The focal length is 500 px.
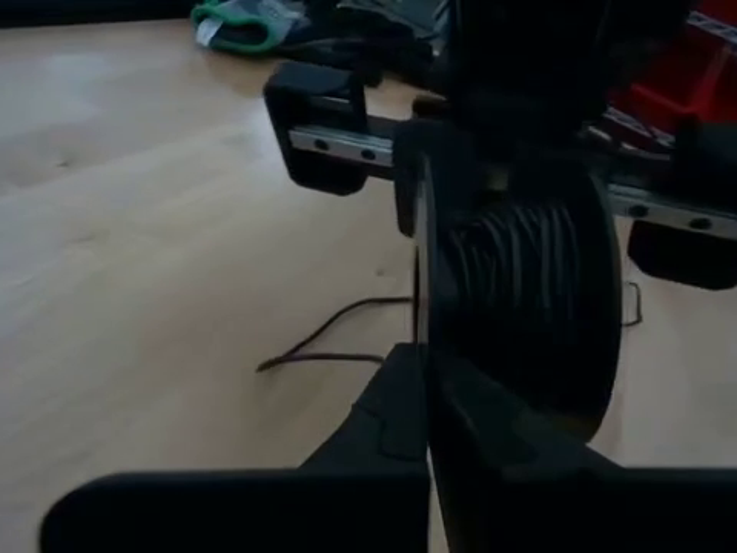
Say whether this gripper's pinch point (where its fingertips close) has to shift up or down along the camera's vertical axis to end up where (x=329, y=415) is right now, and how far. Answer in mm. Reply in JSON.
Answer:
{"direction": "down", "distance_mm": 34}

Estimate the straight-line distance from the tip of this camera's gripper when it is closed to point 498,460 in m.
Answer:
0.05

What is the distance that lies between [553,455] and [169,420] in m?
0.15

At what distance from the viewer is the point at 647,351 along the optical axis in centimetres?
29.9

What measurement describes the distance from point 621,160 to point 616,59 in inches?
1.26

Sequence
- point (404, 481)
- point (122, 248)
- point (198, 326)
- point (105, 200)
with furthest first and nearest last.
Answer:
1. point (105, 200)
2. point (122, 248)
3. point (198, 326)
4. point (404, 481)

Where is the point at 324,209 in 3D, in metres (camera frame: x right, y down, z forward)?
(-0.027, -0.041, 0.307)

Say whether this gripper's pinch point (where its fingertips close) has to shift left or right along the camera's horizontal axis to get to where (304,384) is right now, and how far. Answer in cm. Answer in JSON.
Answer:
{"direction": "left", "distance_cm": 3.9}

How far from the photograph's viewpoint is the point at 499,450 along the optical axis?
0.204 feet

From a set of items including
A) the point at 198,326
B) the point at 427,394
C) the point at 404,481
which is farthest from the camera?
the point at 198,326

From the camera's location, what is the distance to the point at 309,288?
0.25m

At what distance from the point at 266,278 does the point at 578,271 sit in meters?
0.17

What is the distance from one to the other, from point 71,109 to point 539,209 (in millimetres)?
301

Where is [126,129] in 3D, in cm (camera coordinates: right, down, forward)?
(-14.7, -8.9, 30.7)

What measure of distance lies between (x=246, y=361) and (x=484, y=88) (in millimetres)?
138

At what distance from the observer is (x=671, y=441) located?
0.799 feet

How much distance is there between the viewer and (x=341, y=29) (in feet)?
1.76

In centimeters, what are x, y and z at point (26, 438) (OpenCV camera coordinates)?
(-10.5, 5.0, 15.5)

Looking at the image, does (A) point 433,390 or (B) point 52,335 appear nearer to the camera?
(A) point 433,390

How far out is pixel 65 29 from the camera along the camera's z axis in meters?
0.39

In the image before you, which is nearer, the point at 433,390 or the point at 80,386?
the point at 433,390

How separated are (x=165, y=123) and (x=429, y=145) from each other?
230mm

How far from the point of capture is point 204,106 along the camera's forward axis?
36.1 centimetres

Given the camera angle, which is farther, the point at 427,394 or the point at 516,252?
the point at 516,252

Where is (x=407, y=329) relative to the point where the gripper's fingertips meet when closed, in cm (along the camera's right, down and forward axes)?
(0.6, 0.6, 13.8)

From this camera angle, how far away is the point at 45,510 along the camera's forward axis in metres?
0.14

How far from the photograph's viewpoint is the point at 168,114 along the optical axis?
33.7cm
